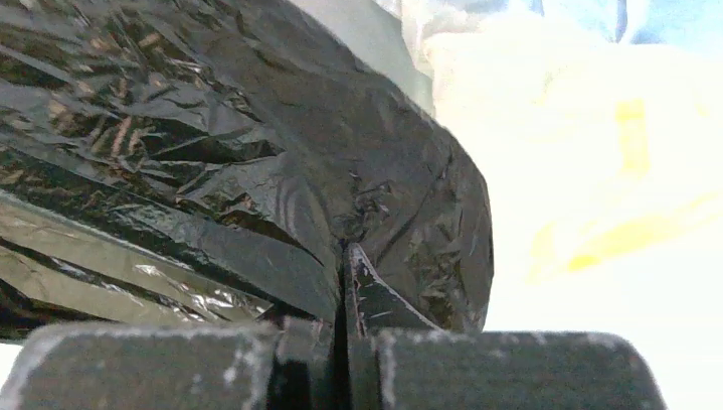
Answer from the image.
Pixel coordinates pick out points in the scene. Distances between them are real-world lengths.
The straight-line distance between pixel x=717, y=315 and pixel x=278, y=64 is 40.5 cm.
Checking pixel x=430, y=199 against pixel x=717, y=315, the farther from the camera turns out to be pixel x=717, y=315.
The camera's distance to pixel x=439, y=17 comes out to 32.7 cm.
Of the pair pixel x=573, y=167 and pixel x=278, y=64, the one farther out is pixel x=573, y=167.
